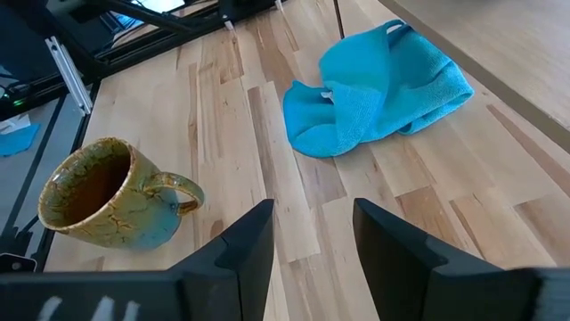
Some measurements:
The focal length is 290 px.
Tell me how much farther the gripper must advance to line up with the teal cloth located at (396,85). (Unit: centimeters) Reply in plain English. Counting only the direction the gripper points, the teal cloth located at (396,85) is ahead of the jaw tips by 25.9cm.
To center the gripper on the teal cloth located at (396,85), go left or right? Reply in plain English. Relative to my fingers, the teal cloth located at (396,85) is on my right.
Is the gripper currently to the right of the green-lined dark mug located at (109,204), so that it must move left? yes
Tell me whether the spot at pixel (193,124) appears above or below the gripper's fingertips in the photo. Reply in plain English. In the photo, the spot at pixel (193,124) is above the gripper's fingertips.
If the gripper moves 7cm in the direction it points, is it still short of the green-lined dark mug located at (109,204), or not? yes
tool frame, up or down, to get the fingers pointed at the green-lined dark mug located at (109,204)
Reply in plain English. For pointing at the green-lined dark mug located at (109,204), the required vertical shift in the end effector's frame is down.
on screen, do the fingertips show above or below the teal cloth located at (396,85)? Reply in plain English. In the frame, the fingertips are below the teal cloth located at (396,85).
